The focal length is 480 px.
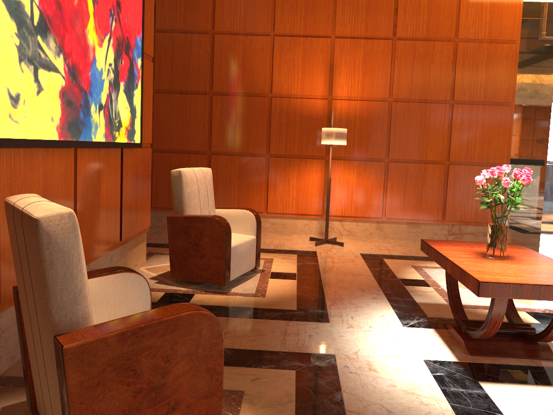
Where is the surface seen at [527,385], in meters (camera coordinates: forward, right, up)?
(2.49, 1.31, -1.02)

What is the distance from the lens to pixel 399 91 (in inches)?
249

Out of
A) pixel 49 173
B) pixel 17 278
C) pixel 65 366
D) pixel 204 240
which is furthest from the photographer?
pixel 204 240

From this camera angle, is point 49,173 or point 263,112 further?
point 263,112

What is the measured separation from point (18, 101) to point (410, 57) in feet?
17.0

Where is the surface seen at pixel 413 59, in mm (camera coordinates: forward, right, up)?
(6289, 1806, 1690)

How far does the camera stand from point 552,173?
44.8 feet

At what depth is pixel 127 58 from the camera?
143 inches

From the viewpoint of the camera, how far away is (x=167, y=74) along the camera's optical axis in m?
6.45

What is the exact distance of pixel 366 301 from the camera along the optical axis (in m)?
3.76

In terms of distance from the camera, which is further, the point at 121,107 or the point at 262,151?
the point at 262,151

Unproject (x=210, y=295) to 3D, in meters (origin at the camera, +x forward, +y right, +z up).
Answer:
(3.75, -0.51, -0.84)

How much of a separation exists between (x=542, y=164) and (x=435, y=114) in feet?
5.16

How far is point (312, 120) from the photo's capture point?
6.41 metres

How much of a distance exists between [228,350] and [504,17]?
18.6 ft

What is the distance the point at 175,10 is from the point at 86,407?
19.1ft

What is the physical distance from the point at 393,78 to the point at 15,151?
505 centimetres

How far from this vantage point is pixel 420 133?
251 inches

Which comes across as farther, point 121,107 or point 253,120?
point 253,120

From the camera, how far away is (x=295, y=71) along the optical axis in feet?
20.9

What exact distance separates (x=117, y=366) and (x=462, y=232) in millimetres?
5825

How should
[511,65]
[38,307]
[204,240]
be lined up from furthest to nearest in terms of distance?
[511,65], [204,240], [38,307]

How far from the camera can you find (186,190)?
4104 millimetres
